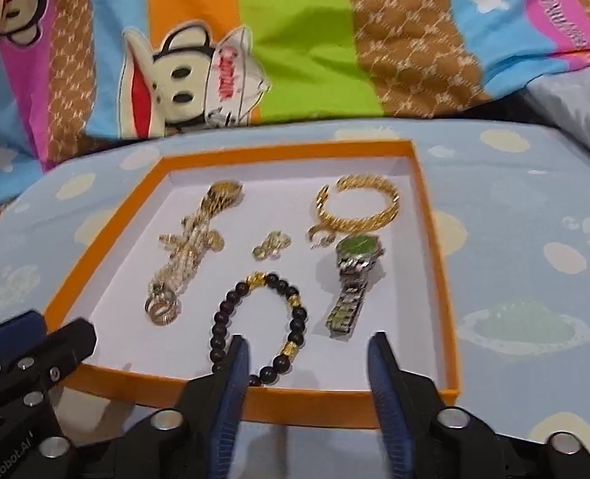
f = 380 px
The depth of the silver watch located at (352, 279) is 0.20 m.
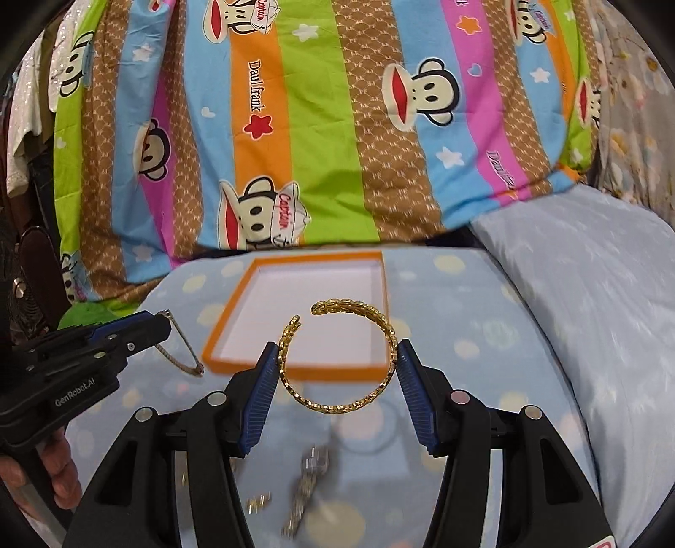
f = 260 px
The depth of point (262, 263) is 0.42 m.
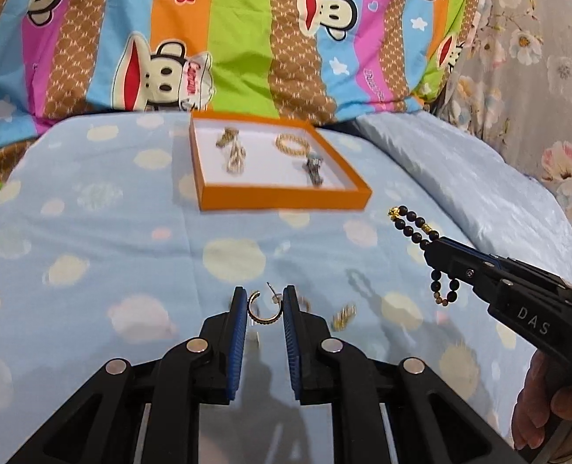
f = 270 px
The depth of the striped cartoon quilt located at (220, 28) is 0.45 m.
